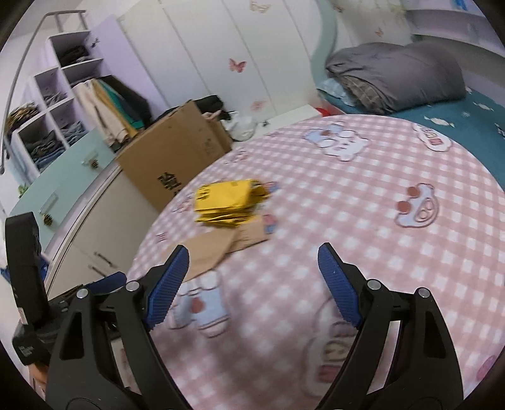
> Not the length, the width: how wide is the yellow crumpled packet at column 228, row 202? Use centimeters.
5.7cm
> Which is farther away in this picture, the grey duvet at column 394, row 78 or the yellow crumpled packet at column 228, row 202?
the grey duvet
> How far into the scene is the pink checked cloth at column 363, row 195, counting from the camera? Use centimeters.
18.9cm
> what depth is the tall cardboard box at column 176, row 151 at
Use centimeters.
82.9cm
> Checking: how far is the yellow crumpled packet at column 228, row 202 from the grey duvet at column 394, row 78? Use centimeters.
98.9cm
